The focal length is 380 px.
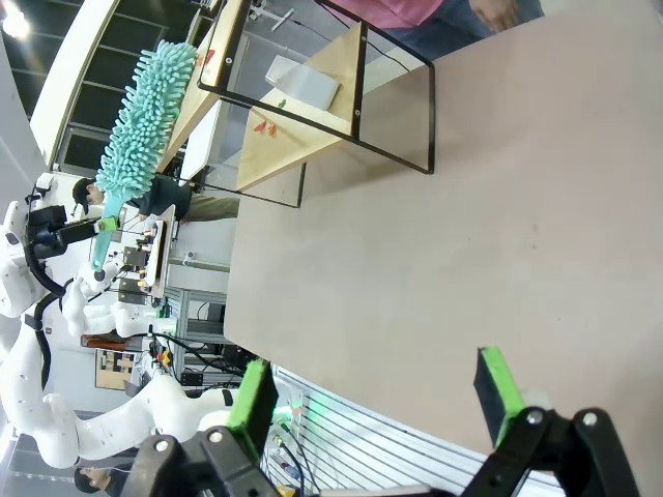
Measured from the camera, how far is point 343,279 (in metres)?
0.690

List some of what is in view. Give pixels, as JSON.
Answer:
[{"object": "shelf", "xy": [299, 107]}]

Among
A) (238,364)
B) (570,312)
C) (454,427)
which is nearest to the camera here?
(570,312)

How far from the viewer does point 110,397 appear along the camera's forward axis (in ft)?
15.507

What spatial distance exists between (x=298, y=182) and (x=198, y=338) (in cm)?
163.5

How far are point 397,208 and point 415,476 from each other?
512 millimetres

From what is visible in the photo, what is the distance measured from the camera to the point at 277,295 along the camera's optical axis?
2.897 ft

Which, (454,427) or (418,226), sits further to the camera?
(418,226)

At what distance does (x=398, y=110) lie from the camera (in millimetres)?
628

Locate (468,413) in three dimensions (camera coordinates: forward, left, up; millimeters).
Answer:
(429, -175, -204)

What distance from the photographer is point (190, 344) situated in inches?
90.03

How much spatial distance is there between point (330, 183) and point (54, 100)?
5.389 metres

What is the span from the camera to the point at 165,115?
1.748ft

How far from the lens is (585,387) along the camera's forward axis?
0.314 metres

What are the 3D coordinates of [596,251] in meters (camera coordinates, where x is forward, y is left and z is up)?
(0.330, -0.283, 0.005)

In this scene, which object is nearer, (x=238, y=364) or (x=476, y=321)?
(x=476, y=321)

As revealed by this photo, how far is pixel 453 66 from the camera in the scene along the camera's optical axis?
53.2 cm

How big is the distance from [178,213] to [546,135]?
219.8cm
